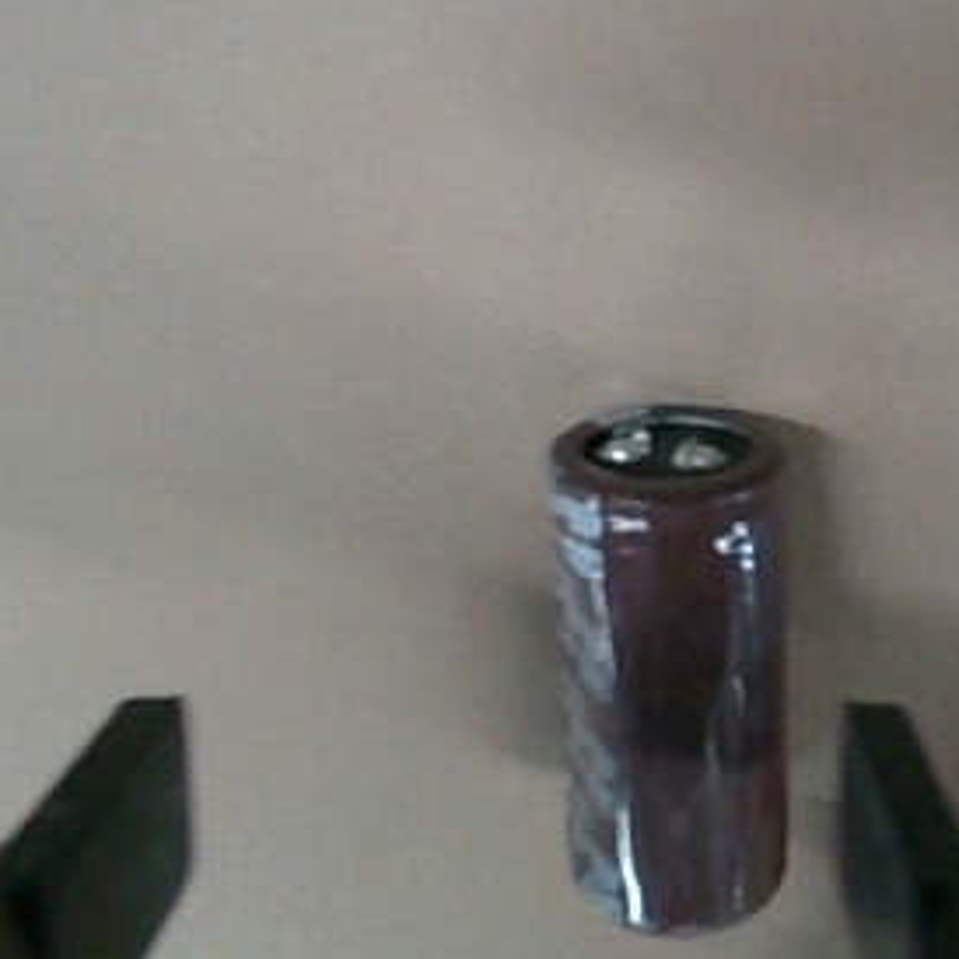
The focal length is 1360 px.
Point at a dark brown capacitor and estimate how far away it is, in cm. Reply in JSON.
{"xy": [673, 694], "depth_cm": 16.0}
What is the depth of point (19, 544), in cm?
21.4
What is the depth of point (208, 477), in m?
0.202
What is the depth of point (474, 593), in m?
0.197
